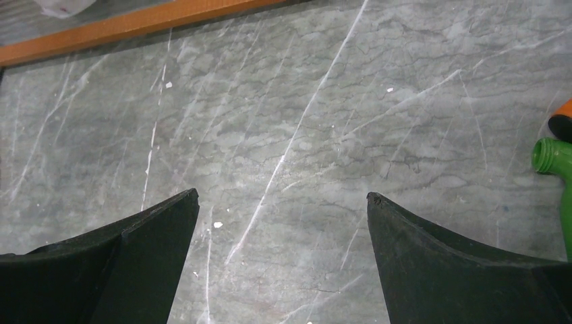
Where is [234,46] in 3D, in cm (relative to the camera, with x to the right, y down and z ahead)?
(-5.1, -10.2, 26.1)

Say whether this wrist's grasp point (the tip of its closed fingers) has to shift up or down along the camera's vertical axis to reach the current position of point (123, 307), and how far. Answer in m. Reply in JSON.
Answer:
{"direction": "down", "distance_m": 0.025}

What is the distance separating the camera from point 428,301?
80 millimetres

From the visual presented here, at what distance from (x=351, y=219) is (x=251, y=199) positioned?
0.081 m

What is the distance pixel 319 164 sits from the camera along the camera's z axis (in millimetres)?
222

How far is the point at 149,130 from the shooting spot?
0.281 metres

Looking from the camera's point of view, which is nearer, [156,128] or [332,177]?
[332,177]

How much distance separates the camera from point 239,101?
9.92 inches

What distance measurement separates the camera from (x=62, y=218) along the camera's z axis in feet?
1.009

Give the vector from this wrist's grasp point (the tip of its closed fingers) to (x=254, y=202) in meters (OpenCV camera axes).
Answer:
(-0.024, 0.015, 0.086)

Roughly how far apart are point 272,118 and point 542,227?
0.631 ft

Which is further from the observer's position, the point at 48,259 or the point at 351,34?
the point at 351,34

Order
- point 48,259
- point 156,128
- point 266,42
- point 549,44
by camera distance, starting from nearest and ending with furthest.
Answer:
point 48,259
point 549,44
point 266,42
point 156,128

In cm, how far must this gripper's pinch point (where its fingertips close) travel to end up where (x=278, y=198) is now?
8.1

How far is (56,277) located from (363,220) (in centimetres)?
17.7

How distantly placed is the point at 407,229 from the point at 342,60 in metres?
0.165

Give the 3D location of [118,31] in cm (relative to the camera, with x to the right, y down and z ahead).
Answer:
(-16.6, -12.4, 27.8)

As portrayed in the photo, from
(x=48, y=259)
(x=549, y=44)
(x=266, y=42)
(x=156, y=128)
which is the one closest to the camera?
(x=48, y=259)

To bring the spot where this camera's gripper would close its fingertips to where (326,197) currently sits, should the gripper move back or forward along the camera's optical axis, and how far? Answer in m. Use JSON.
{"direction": "forward", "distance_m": 0.068}

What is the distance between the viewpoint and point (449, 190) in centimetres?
19.0

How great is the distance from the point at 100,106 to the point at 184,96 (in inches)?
4.31

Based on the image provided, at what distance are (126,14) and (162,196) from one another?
17.8 cm

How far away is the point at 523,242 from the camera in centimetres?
17.4

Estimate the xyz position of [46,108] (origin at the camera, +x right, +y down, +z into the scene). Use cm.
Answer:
(-28.5, -6.1, 33.8)

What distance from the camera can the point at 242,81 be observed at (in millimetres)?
253

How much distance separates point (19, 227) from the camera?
12.94 inches

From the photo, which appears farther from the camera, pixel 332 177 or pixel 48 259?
pixel 332 177
